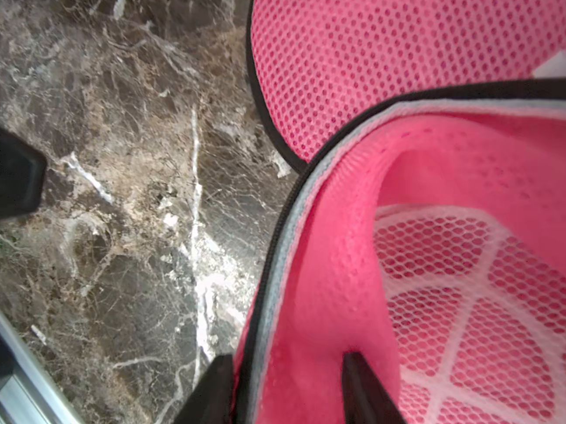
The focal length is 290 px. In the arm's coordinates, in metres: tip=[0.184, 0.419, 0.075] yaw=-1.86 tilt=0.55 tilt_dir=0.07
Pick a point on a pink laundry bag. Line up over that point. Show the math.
Pink laundry bag: at (474, 321)
Where the gripper would land: (285, 372)
Error right in the picture ≈ 0.075 m
Error up in the picture ≈ 0.005 m
Picture right, in the arm's axes = (cos(yaw), sin(yaw)) = (cos(-1.86), sin(-1.86)) = (-0.285, -0.958)
Picture up, in the arm's axes = (-sin(yaw), cos(yaw)) = (0.958, -0.285)
Move = error right × picture right + error up × picture up = 0.075 × (-0.285, -0.958) + 0.005 × (0.958, -0.285) = (-0.017, -0.073) m
Target = tip + move = (0.184, 0.419) + (-0.017, -0.073) = (0.167, 0.346) m
Length of the move = √((-0.017)² + (-0.073)²) = 0.075 m
Lined up before moving (within 0.02 m)? 0.075 ≥ 0.02, so no
